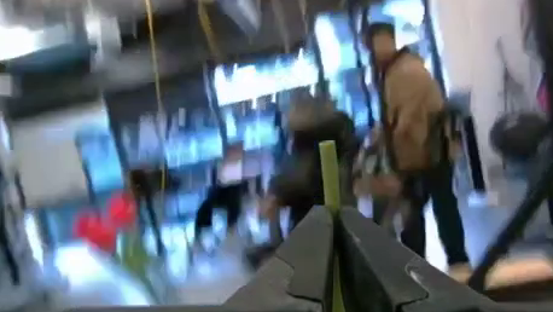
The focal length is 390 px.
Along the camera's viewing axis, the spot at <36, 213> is 14.9 ft out.
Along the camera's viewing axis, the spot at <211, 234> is 13.7 ft out.
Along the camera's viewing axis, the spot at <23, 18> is 12.5 ft out.
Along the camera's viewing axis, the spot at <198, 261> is 13.4 ft out.
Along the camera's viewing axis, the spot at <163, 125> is 14.3 ft out.
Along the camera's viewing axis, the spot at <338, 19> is 13.6 ft out.
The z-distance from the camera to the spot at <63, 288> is 13.7 ft.
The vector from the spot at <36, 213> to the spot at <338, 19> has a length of 13.1 ft.
